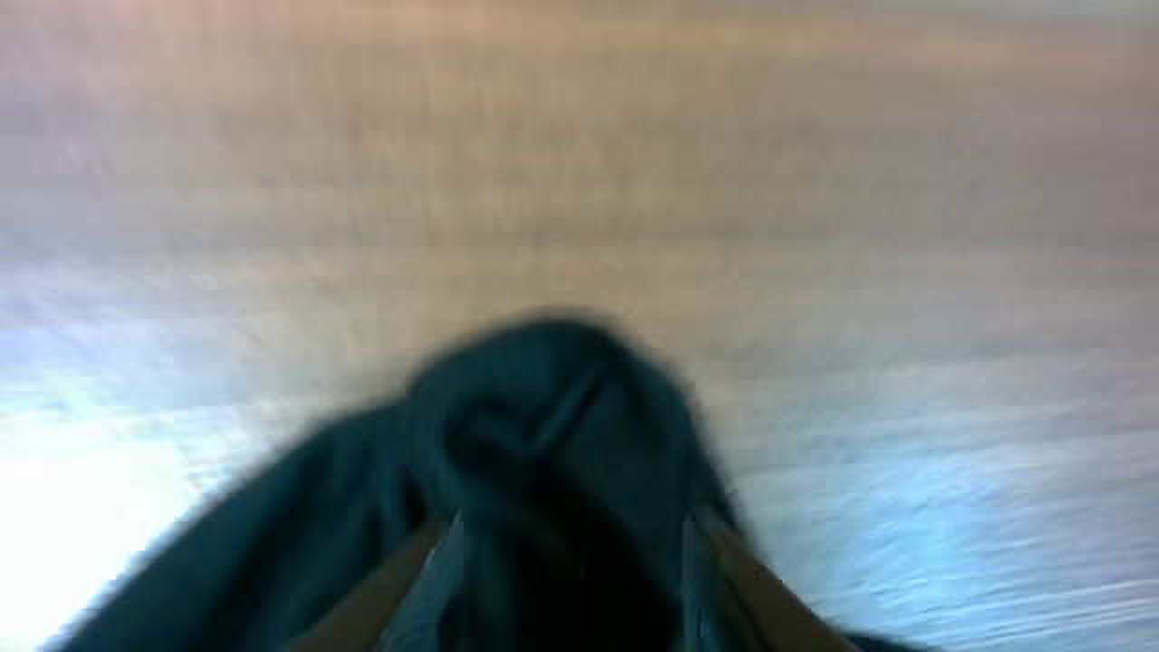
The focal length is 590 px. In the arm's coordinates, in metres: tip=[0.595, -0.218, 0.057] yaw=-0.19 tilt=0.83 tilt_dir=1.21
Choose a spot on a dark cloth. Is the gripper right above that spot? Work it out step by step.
Dark cloth: pixel (533, 442)
Going straight down, the gripper lands at: (537, 539)
Offset right in the image: about -0.002 m
Offset up in the image: about 0.023 m
Image right, in the arm's axes = (cos(yaw), sin(yaw)) = (cos(-0.19), sin(-0.19)) = (0.982, -0.189)
Image up, in the arm's axes = (-sin(yaw), cos(yaw)) = (0.189, 0.982)
Move = offset right * image right + offset up * image up = -0.002 * (0.982, -0.189) + 0.023 * (0.189, 0.982) = (0.002, 0.023) m
New position = tip + move = (0.595, -0.218) + (0.002, 0.023) = (0.597, -0.195) m
Distance to move = sqrt(0.002^2 + 0.023^2) = 0.023 m
Lined up (within 0.02 m)? 0.023 >= 0.02, so no
